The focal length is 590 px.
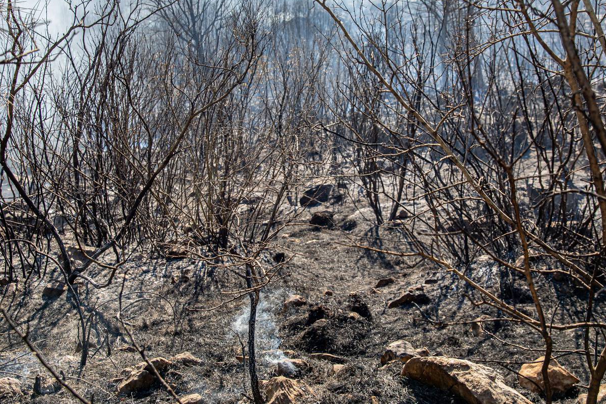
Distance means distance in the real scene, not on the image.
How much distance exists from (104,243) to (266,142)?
1686 millimetres

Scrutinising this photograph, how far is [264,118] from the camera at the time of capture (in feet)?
27.1

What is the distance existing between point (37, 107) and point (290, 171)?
7.80 feet

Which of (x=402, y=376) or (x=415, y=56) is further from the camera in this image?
(x=415, y=56)

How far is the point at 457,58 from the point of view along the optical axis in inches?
145

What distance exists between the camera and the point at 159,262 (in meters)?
4.86

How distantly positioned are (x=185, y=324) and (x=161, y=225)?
169 cm

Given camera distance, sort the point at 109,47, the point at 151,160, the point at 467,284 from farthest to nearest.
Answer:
1. the point at 109,47
2. the point at 151,160
3. the point at 467,284

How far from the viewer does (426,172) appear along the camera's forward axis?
3805 millimetres

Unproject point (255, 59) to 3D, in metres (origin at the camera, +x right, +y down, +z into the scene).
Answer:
(-0.37, -1.11, 4.48)

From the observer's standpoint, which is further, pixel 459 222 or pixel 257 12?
pixel 257 12

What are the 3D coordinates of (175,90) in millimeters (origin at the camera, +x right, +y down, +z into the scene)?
(-1319, -1163, 6047)

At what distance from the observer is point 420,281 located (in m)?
4.35

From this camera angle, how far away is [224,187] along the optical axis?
474 cm

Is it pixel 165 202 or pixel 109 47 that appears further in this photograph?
pixel 109 47

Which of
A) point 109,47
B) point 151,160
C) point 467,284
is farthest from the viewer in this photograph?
point 109,47

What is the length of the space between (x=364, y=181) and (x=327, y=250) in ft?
4.50

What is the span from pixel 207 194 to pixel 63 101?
172cm

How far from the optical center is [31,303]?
405 centimetres

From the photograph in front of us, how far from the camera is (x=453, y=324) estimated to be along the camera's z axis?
11.2 feet

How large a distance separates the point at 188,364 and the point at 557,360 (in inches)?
73.9

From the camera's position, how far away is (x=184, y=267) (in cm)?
465

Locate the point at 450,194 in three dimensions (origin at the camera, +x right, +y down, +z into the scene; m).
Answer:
(1.21, -0.06, 4.79)
